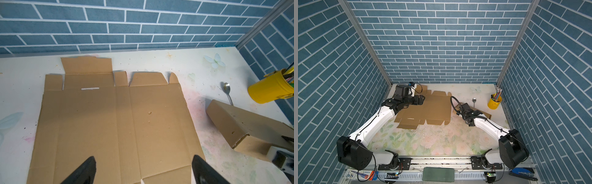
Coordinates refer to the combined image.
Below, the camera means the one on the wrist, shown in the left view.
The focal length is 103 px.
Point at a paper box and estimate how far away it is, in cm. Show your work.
Pixel: (124, 119)
Edge pixels: (38, 120), (192, 120)
Size in the image = 192 - 38 = 154 px
Actual size ≈ 47.7 cm
Depth = focal length · actual size / size in the image = 103 · 47.7 / 154 = 31.9 cm
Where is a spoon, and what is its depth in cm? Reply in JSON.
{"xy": [227, 91], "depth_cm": 45.7}
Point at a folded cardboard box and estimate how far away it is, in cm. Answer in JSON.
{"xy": [235, 121], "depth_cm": 27.4}
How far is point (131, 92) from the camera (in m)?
0.369
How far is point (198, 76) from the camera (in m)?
0.465
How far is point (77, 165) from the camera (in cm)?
26.4
